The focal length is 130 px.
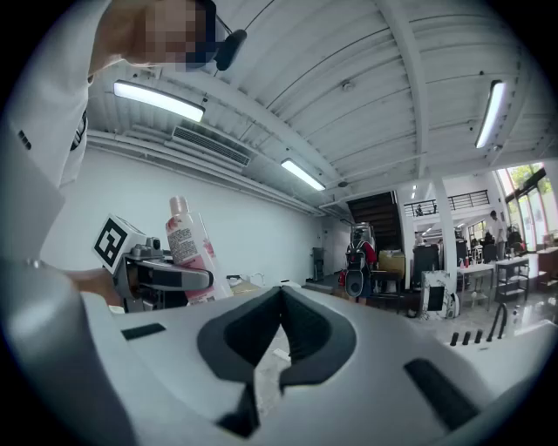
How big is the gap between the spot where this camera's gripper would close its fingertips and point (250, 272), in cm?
292.9

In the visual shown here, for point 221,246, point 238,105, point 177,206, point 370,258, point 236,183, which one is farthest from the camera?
point 236,183

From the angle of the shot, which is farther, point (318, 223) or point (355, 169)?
point (318, 223)

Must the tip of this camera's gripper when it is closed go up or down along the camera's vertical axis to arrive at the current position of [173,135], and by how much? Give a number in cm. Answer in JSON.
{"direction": "up", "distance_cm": 130.7}

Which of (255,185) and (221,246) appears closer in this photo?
(221,246)

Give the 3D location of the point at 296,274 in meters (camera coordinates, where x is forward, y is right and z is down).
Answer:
(3.749, 0.416, 1.602)

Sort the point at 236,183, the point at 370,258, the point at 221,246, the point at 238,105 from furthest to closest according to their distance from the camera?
the point at 236,183 → the point at 221,246 → the point at 370,258 → the point at 238,105

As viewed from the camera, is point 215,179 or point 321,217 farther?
point 321,217

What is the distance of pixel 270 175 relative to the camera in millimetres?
2955

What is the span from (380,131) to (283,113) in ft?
4.83

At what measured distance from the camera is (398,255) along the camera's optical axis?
228.5 cm

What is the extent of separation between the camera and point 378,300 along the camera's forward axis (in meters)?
2.09

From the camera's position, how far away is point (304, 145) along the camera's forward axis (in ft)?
6.23

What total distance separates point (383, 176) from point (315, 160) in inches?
75.81

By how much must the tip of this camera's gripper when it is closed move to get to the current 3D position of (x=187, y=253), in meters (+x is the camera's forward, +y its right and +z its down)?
(0.068, -0.139, -0.003)

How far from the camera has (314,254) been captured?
4.20 metres

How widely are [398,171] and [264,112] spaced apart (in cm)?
297.6

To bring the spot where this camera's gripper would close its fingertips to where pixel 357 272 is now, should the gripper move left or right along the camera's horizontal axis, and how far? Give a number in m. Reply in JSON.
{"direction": "right", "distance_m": 1.327}

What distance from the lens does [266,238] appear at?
3196mm

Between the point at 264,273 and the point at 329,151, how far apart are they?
2.94 m

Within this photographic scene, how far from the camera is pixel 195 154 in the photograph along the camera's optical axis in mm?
1818

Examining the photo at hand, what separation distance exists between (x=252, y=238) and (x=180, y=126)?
2.49m

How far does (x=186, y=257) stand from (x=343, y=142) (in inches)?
96.08

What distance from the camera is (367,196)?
3145 millimetres

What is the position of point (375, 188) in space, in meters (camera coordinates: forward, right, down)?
(2.767, 2.292, -0.815)

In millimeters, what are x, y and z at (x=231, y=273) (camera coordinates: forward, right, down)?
(2437, -1023, 1059)

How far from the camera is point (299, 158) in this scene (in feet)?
7.69
